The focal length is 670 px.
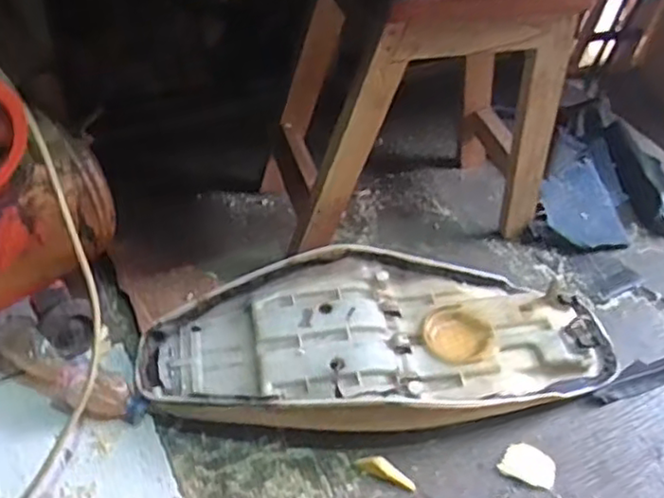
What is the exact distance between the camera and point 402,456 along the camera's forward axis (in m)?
0.895

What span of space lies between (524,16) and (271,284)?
0.502 metres

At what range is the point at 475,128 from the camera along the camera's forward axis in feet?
4.104

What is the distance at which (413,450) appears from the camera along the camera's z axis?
35.48 inches

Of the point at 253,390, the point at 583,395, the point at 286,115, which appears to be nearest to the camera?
the point at 253,390

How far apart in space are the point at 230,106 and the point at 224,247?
1.005 ft

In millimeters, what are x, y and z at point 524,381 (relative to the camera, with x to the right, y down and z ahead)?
(272, 187, 954)

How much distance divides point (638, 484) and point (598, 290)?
13.34 inches

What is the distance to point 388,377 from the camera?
2.927 ft

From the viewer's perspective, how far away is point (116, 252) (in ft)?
3.679

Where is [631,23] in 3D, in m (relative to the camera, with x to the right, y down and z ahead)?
(0.798, -0.602, 1.804)

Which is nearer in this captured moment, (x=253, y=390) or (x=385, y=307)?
(x=253, y=390)

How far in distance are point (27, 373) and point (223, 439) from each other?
277 millimetres

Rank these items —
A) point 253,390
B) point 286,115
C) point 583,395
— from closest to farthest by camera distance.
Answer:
point 253,390 < point 583,395 < point 286,115

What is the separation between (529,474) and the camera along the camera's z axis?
2.926 feet

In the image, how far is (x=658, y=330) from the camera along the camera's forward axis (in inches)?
42.74

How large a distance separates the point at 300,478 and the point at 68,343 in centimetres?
36.4

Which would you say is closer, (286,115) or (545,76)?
(545,76)

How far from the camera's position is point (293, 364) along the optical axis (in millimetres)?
904

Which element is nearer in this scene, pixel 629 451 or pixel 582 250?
pixel 629 451

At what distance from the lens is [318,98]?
1059 mm

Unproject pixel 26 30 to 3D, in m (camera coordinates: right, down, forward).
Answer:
(-0.496, -0.355, 1.076)

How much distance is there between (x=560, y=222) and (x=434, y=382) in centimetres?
45.8
